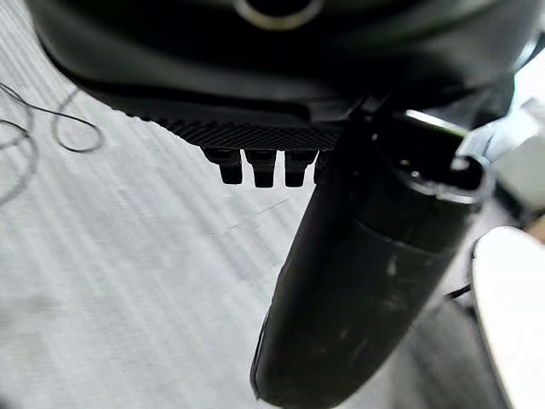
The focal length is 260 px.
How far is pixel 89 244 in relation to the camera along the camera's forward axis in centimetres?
61.9

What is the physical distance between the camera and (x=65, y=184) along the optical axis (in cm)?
67.3

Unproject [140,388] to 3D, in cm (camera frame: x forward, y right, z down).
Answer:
(51.3, -29.2, 34.5)

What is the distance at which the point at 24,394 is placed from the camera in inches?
17.00

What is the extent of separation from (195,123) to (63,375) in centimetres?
65.0

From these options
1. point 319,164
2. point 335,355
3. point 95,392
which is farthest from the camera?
point 95,392

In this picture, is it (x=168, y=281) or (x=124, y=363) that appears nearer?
(x=124, y=363)

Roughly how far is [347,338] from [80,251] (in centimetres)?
73.7

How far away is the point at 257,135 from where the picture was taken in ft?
0.22

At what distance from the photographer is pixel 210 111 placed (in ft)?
0.16

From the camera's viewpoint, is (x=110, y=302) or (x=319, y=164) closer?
(x=319, y=164)

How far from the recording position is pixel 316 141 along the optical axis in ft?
0.21

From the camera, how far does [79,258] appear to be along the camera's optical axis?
593 millimetres

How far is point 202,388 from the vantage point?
1.847 feet

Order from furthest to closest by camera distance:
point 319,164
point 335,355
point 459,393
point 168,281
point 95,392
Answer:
point 459,393 > point 168,281 > point 95,392 > point 319,164 > point 335,355

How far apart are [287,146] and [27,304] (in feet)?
2.29

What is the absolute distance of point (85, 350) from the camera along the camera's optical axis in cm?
50.7

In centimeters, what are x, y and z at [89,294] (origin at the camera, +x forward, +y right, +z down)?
(56.3, -43.0, 17.3)

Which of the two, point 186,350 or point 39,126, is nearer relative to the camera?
point 186,350

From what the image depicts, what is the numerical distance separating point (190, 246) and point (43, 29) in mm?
744

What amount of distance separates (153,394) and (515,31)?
68.8 cm

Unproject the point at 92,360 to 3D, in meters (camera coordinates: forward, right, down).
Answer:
(0.505, -0.381, 0.284)

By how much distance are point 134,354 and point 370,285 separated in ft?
2.15
